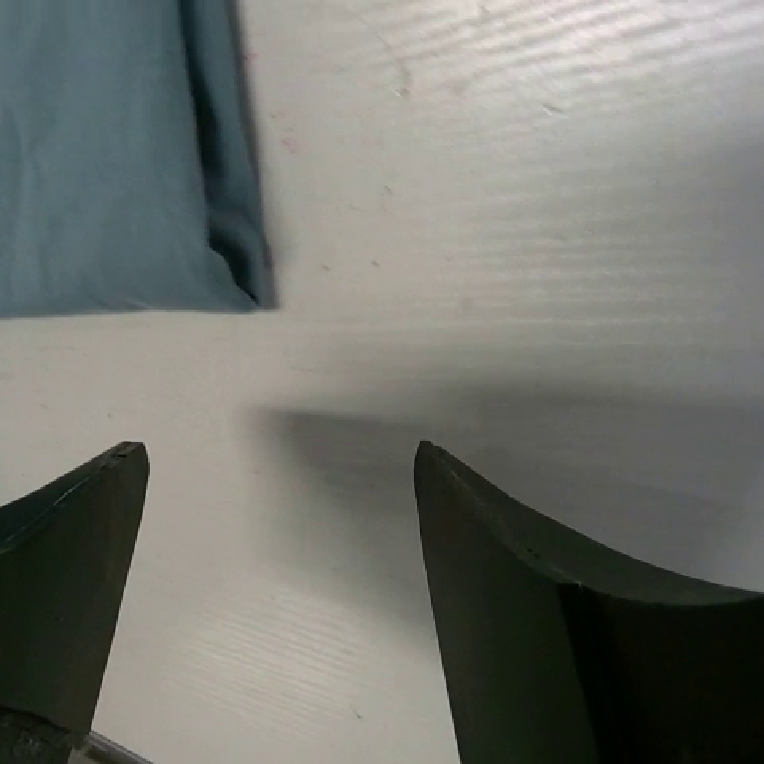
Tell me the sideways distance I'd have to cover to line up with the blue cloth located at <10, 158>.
Left: 0.079 m.
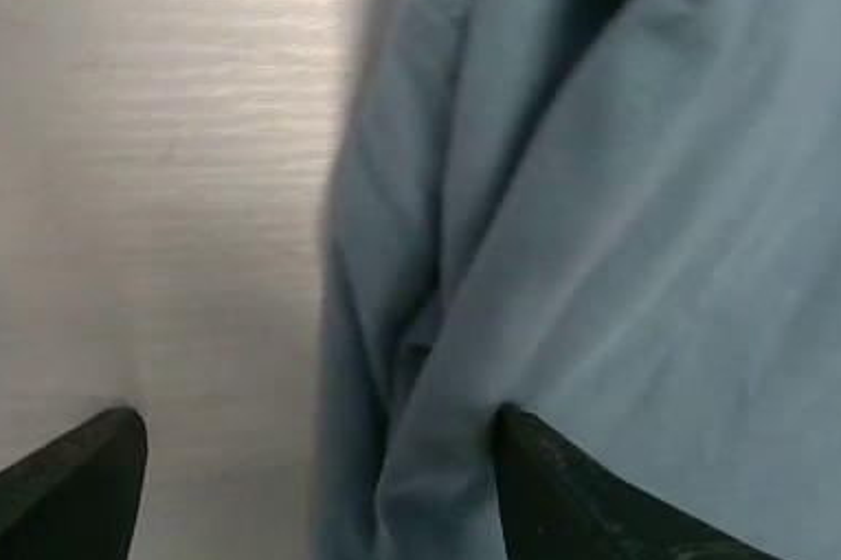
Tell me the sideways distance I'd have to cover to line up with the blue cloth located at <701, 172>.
Right: 0.061 m.
